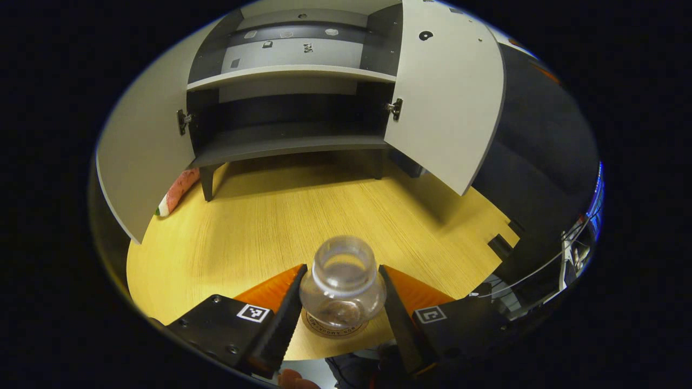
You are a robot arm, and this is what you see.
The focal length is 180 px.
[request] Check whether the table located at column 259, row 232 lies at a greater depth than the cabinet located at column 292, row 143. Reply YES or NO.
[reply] NO
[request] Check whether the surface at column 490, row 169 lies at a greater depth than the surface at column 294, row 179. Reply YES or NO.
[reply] YES
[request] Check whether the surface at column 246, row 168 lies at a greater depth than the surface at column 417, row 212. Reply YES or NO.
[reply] YES
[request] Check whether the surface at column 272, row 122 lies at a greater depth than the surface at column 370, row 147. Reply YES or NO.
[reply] YES
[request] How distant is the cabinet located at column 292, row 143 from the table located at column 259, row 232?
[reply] ~8.1 inches
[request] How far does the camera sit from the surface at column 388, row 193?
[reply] Roughly 15.9 inches from the viewpoint.
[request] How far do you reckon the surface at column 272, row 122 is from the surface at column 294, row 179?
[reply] Around 9.6 inches.
